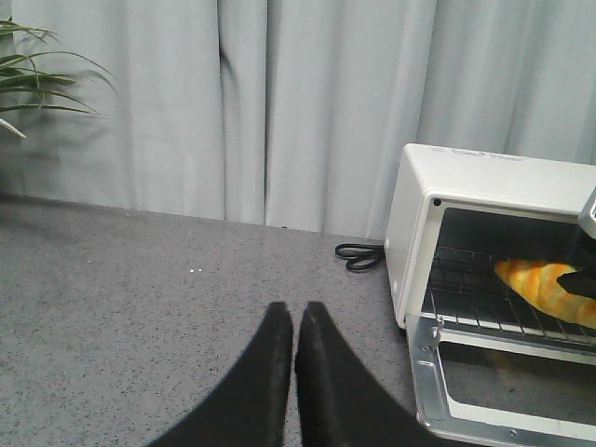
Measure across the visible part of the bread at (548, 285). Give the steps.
Actual size ≈ 5.4 cm
Endpoints: (539, 309), (558, 264)
Size in pixels = √((558 - 539)² + (309 - 264)²) = 49 px
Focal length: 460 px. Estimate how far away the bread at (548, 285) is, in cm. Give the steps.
Depth = focal length × actual size / size in pixels = 460 × 5.4 / 49 = 50.7 cm
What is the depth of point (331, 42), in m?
0.705
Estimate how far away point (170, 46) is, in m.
0.726
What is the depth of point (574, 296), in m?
0.477
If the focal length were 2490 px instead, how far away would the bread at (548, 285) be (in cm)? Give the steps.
Depth = focal length × actual size / size in pixels = 2490 × 5.4 / 49 = 274.4 cm
